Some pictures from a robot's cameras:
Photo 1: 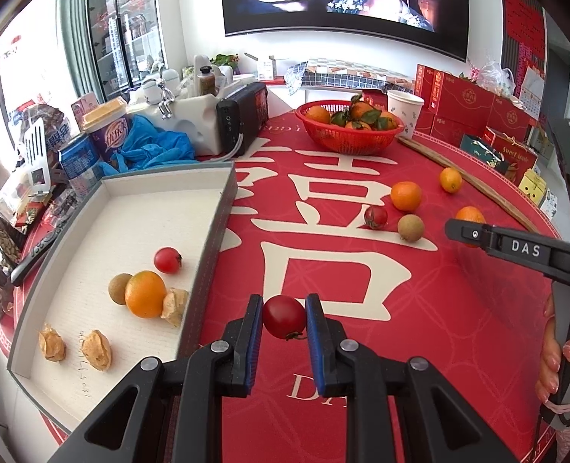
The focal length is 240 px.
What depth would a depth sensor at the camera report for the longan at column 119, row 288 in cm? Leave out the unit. 15
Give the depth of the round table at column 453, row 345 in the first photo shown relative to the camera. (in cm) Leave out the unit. 13
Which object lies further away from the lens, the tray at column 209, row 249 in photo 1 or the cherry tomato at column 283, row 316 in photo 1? tray
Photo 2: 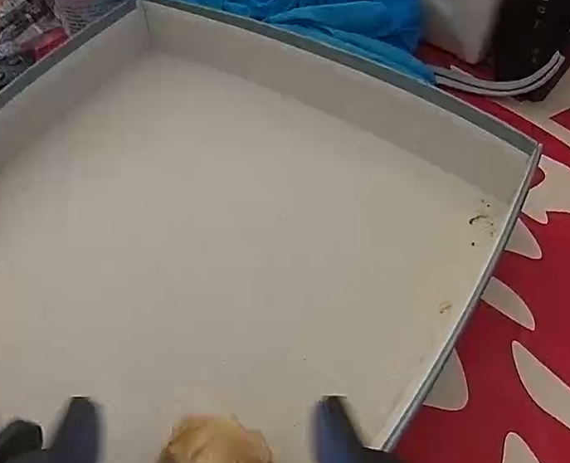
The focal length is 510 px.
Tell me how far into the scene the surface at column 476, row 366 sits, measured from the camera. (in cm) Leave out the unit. 16
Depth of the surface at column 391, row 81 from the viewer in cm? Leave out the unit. 20
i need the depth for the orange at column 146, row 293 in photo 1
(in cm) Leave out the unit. 14
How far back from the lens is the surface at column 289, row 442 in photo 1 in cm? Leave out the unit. 10
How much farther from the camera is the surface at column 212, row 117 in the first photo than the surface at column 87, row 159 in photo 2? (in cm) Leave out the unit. 7
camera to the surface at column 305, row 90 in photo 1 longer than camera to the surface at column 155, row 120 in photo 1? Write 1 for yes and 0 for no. 1
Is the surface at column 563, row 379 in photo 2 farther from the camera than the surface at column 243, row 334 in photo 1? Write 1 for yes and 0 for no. 1
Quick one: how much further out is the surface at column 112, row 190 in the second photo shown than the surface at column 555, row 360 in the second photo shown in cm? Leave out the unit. 4
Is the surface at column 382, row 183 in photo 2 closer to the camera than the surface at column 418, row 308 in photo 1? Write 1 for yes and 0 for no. 0
